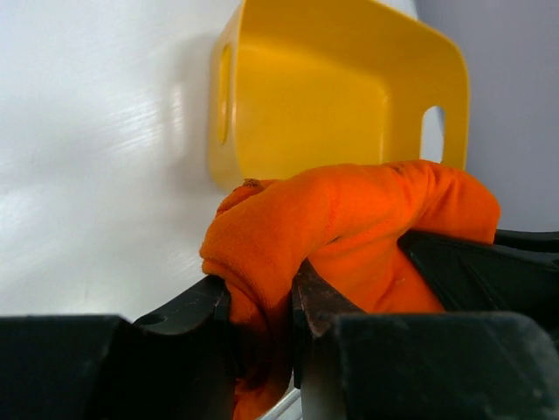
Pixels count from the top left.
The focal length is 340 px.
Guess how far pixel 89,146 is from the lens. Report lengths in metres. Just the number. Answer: 0.312
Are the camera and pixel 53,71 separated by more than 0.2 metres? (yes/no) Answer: Yes
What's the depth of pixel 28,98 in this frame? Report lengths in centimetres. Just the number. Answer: 28.6
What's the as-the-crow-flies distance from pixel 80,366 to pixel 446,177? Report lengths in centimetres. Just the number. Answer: 19.1
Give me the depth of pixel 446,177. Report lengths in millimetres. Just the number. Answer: 185
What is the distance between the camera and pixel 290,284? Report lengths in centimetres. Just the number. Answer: 10.0
